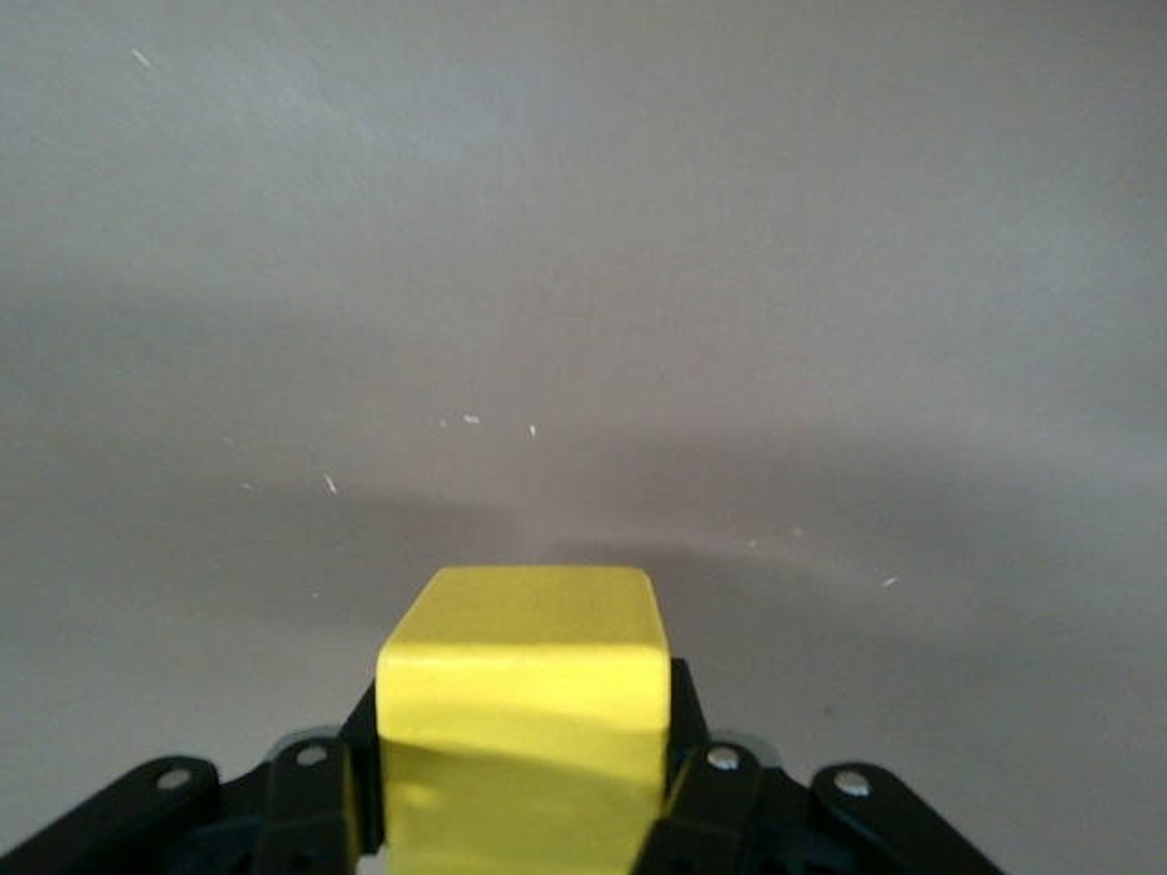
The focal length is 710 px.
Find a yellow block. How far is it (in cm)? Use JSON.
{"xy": [524, 675], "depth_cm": 11.9}
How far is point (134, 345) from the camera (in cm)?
23.7
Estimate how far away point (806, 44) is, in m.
0.208
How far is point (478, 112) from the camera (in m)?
0.217
